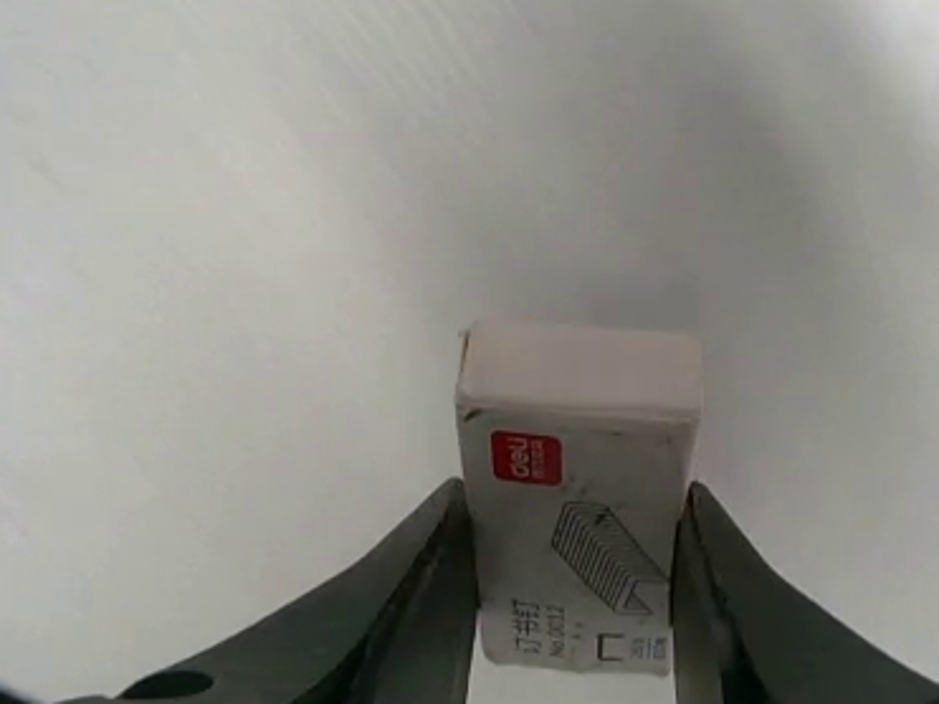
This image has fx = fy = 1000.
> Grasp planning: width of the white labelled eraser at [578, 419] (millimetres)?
28 millimetres wide.
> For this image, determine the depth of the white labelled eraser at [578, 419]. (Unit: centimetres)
About 12.0 centimetres.
